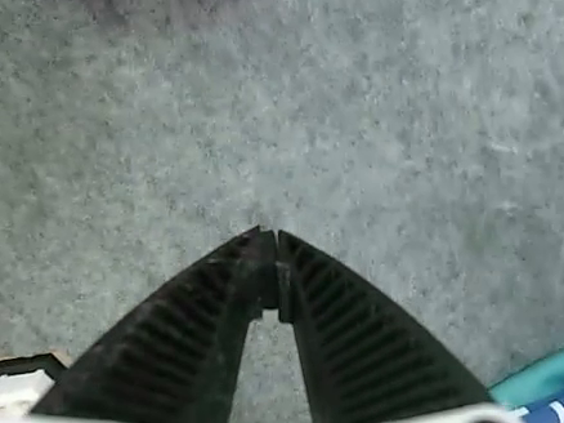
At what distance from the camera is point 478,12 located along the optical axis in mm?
236

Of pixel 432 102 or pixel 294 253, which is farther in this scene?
pixel 432 102

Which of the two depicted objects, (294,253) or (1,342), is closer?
(294,253)

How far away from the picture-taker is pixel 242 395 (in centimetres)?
28.6

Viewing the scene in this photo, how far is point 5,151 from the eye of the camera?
0.792 feet

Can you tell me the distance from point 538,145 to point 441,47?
0.065m

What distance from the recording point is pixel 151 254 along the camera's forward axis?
26.1 cm

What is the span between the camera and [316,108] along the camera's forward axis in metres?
0.244

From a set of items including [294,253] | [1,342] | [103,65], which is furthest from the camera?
[1,342]

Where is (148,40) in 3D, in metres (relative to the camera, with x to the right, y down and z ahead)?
(-0.053, -0.068, 0.231)

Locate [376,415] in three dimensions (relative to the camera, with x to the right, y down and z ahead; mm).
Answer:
(14, 29, 87)

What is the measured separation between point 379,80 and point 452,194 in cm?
6.3

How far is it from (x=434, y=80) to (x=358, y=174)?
5.2cm

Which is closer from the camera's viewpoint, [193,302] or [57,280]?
[193,302]

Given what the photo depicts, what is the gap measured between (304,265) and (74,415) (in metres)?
0.056

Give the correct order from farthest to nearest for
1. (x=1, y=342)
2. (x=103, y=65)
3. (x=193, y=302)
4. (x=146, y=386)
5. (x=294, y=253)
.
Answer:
(x=1, y=342), (x=103, y=65), (x=294, y=253), (x=193, y=302), (x=146, y=386)

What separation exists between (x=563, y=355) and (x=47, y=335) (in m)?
0.242

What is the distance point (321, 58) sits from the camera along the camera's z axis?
0.779ft

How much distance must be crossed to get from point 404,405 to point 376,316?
0.85 inches

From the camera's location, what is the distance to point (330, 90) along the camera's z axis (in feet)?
0.794

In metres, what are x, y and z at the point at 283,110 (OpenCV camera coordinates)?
(0.001, -0.042, 0.243)

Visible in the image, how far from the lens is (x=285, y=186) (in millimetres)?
254

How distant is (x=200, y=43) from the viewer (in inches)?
9.15
